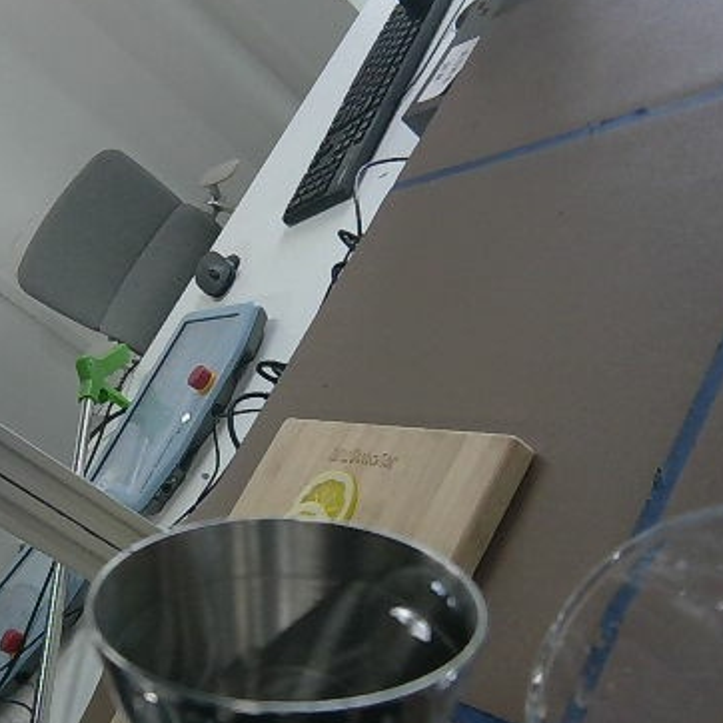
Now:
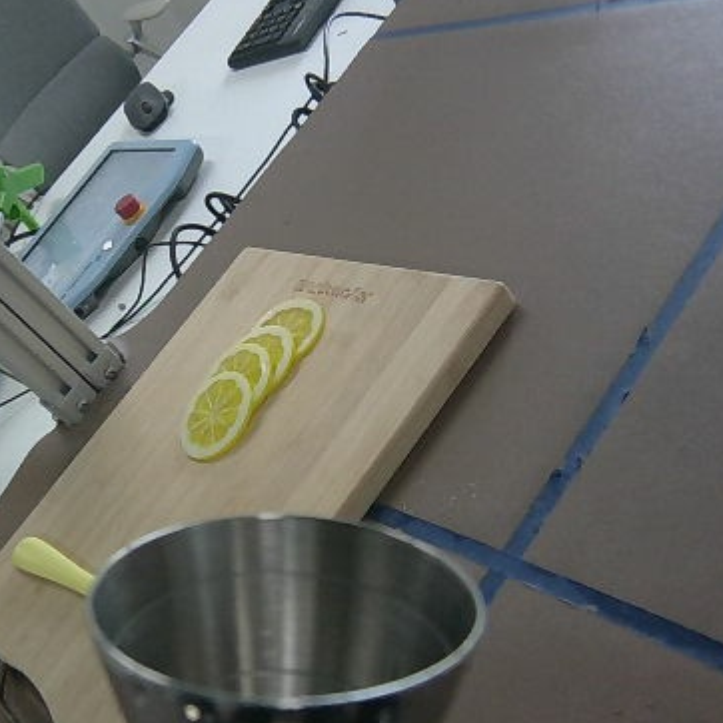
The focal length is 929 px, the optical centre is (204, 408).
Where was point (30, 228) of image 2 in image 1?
[122, 407]
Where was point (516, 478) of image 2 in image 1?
[550, 650]
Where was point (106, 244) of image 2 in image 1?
[185, 417]
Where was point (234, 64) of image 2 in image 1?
[289, 221]
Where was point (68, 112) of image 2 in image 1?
[162, 280]
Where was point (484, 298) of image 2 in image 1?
[498, 454]
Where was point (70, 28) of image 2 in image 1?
[154, 203]
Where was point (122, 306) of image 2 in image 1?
[205, 475]
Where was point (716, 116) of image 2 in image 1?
[709, 230]
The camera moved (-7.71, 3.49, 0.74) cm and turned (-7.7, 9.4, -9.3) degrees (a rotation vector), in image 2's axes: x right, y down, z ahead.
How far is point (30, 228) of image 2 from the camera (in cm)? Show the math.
Same point in image 1: (122, 407)
Lens distortion: small
Without the rotation = (122, 407) rotated by (7.7, -9.4, 9.3) degrees = (-25, 253)
Parallax in x = -25 − 30 = -55 px
Pixels from centre = -25 − 204 = -229 px
Depth = (focal length × move right − pixels from centre × move ahead) ÷ parallax = (929 × (-7.71) − (-229) × 0.74) ÷ (-55) = (-7162.59 − (-169.46)) ÷ (-55) = -6993.13 ÷ (-55) = 127.1 cm
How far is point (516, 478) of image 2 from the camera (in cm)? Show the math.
Same point in image 1: (550, 650)
Lens distortion: small
Without the rotation = (550, 650) rotated by (7.7, -9.4, 9.3) degrees = (348, 550)
Parallax in x = 348 − 516 = -168 px
Pixels from centre = 348 − 204 = 144 px
Depth = (focal length × move right − pixels from centre × move ahead) ÷ parallax = (929 × (-7.71) − 144 × 0.74) ÷ (-168) = (-7162.59 − 106.56) ÷ (-168) = -7269.15 ÷ (-168) = 43.3 cm
